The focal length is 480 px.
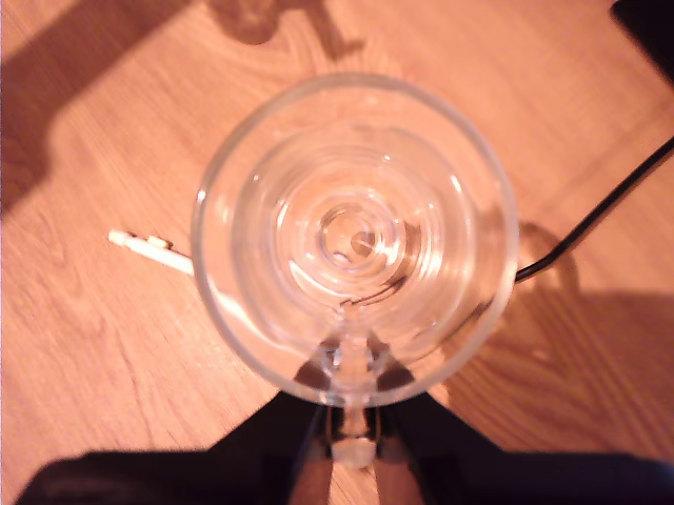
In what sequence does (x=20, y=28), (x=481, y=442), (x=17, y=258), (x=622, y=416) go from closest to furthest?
(x=481, y=442), (x=622, y=416), (x=17, y=258), (x=20, y=28)

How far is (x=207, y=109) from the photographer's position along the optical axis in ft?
0.912

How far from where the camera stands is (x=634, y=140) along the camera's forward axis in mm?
245

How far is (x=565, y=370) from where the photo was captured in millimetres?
230

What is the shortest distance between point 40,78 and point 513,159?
284 millimetres

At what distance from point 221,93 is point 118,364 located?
0.162 meters

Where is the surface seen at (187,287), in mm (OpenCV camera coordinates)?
(-84, 19, 261)

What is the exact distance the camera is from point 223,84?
280mm

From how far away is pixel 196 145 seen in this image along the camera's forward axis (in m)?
0.275

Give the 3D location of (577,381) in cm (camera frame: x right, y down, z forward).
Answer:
(11.1, 6.1, 22.9)

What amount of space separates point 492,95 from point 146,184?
0.198 metres

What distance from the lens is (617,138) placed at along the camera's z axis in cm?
24.7

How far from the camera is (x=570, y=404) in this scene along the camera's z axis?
22.7 centimetres

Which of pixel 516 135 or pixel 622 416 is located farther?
pixel 516 135

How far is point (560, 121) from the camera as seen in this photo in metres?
0.252

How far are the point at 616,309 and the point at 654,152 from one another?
0.274 feet

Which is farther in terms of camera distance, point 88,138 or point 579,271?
point 88,138

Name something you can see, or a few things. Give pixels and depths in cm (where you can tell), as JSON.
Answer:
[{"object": "white pen", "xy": [147, 247], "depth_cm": 26.4}, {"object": "black cable", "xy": [590, 221]}]
